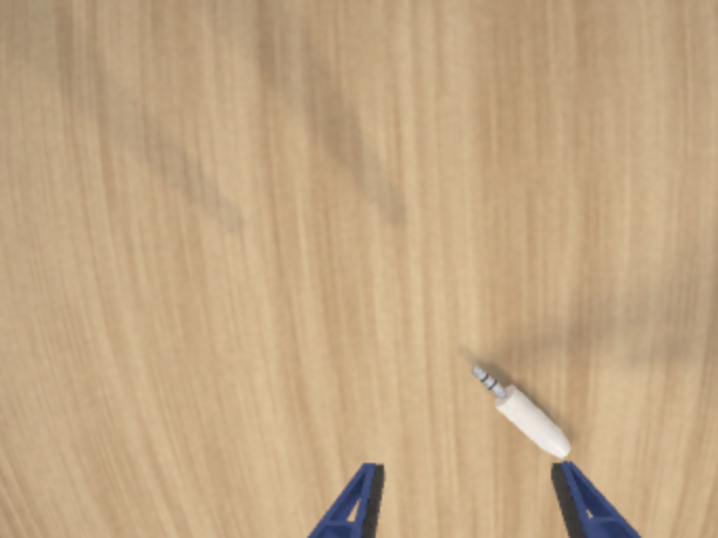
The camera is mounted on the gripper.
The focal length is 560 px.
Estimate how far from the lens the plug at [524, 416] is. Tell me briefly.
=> 0.162 meters.
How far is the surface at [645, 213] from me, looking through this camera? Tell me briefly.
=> About 0.152 meters.
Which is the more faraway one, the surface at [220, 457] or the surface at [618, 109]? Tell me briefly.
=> The surface at [220, 457] is the more distant one.
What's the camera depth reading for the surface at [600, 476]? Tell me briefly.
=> 0.173 meters or so.
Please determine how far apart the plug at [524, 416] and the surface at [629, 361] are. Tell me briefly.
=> My estimate is 0.040 meters.
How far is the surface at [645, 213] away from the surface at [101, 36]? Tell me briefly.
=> Somewhere around 0.182 meters.
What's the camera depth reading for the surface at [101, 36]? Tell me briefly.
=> Close to 0.162 meters.
